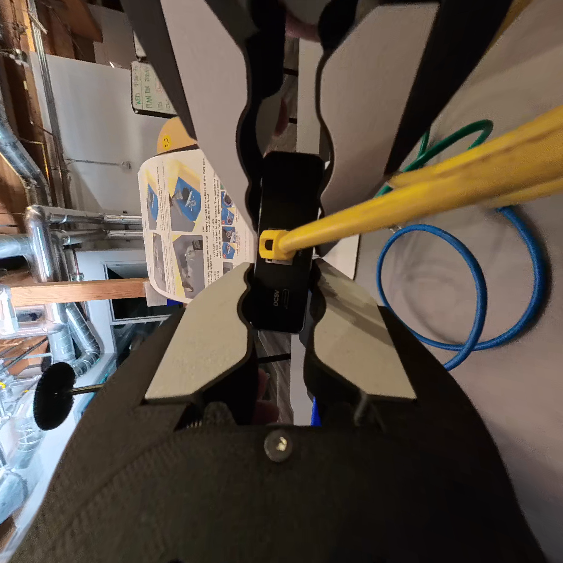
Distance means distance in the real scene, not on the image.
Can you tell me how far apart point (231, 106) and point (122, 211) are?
15.915 feet

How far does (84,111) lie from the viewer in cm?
357.1

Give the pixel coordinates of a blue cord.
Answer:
(481, 293)

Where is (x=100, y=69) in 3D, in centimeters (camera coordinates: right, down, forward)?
(-270.3, -316.7, 353.1)

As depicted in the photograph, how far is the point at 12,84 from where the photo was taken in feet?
9.358

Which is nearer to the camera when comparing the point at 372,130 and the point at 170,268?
the point at 372,130

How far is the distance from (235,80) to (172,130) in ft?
1.455

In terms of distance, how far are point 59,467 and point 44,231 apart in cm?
338.8

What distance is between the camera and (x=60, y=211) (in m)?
2.715

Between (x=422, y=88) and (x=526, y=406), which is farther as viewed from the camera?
(x=526, y=406)

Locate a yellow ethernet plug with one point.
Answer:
(272, 245)

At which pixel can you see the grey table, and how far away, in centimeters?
(516, 410), 20.4 centimeters

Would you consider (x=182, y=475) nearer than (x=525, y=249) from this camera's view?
Yes

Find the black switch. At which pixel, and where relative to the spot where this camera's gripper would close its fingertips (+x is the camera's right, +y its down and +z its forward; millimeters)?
(286, 207), offset (2, -23, -35)

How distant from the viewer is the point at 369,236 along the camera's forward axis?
37.2 cm

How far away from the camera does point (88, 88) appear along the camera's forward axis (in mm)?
3533

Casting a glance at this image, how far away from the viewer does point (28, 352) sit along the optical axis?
2854 millimetres

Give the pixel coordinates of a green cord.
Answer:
(450,137)

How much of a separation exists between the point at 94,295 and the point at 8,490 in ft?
6.341

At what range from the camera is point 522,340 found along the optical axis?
7.73 inches

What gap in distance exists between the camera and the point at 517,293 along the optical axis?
0.199m

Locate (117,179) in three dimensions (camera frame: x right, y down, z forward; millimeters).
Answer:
(-2687, -1669, 3868)
